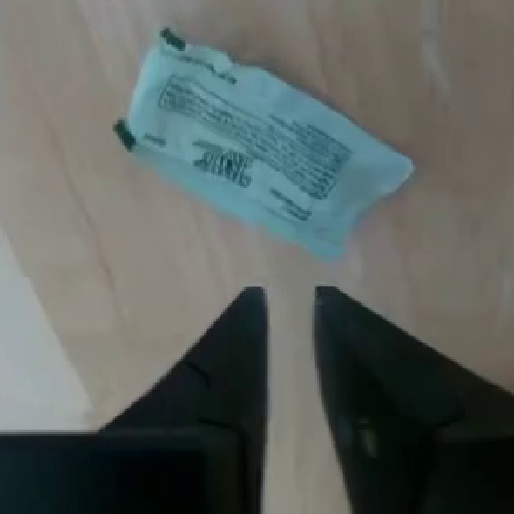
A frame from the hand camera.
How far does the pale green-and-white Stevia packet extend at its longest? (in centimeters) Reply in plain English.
It's about 5.8 centimetres long.

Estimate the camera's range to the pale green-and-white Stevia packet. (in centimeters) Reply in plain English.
12.3 centimetres from the camera.

